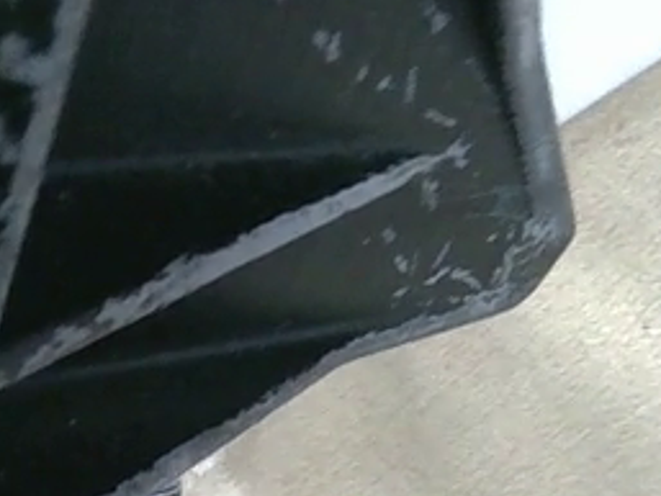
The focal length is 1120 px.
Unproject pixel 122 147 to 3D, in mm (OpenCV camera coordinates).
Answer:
(-14, -7, 75)

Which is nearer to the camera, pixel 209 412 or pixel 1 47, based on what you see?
pixel 1 47

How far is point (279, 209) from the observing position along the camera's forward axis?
83 mm

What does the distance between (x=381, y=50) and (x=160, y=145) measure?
0.018 metres

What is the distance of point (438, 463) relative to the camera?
0.182 metres

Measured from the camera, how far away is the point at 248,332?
10.0 centimetres

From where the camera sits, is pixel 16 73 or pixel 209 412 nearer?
pixel 16 73

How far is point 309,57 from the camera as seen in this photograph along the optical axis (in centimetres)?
8.0

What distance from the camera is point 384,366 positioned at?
0.182 m

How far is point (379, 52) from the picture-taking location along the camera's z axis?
83 mm

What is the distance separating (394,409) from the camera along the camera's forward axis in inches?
7.18

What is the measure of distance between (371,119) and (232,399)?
27 mm

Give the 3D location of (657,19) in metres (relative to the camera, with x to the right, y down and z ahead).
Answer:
(0.045, -0.031, 0.170)

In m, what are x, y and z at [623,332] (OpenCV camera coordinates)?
(0.043, 0.013, 0.175)

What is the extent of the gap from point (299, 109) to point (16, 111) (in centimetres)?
3.6

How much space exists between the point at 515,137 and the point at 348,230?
0.054 ft

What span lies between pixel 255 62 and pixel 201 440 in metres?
0.034

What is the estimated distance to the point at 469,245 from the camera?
0.355 ft

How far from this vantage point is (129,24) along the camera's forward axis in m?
0.069
